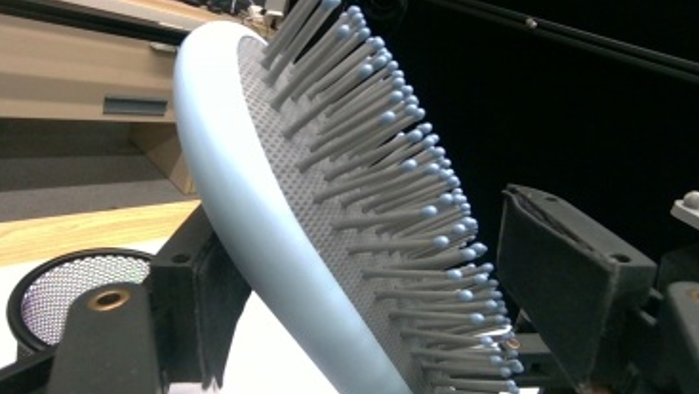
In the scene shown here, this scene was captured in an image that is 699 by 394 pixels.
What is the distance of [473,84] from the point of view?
1.27m

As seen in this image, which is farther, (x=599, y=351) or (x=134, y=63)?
(x=134, y=63)

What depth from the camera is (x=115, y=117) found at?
136.0cm

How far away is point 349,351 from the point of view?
0.08 meters

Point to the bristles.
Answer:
[387, 181]

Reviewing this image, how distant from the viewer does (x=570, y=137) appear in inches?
44.16

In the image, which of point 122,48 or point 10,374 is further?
point 122,48

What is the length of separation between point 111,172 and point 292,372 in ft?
5.31

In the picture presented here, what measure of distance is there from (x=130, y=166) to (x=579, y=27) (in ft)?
5.57

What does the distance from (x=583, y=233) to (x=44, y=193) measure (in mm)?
1714

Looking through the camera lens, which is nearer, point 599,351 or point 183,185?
point 599,351

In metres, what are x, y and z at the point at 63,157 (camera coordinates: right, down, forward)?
(-1.159, -0.162, 1.618)

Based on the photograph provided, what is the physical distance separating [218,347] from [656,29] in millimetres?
1234

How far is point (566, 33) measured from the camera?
3.498 feet

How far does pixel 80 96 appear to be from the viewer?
1.25m

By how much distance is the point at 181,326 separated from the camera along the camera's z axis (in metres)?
0.07

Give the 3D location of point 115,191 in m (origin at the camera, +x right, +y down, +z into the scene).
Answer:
(-0.900, -0.022, 1.546)

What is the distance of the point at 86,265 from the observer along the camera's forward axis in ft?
0.78
